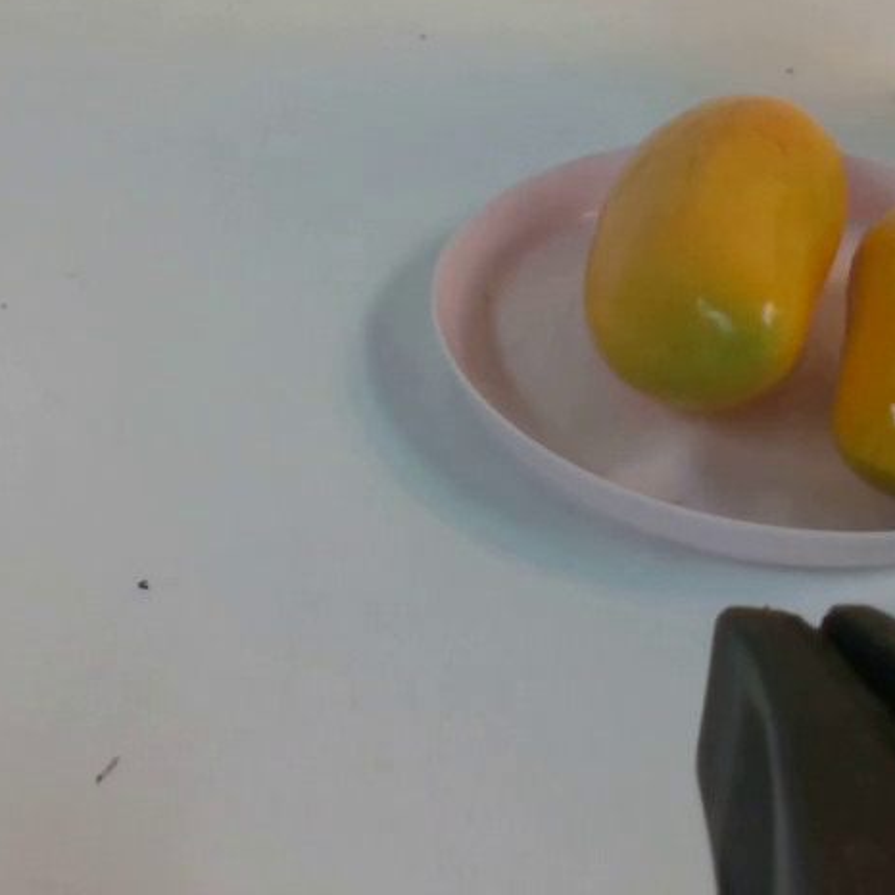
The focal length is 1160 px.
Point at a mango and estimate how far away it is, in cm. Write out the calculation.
Pixel: (723, 212)
Opposite edges: (601, 207), (821, 286)
Size in the image = sqrt((821 - 601)^2 + (286 - 207)^2) = 234 px
Physical size ≈ 6.3 cm
Distance = focal length * physical size / size in the image = 1160 * 6.3 / 234 = 31.2 cm
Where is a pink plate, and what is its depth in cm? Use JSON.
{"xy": [753, 483], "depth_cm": 30.6}
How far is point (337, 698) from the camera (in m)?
0.261
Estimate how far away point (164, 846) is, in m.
0.235
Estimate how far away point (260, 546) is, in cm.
29.6
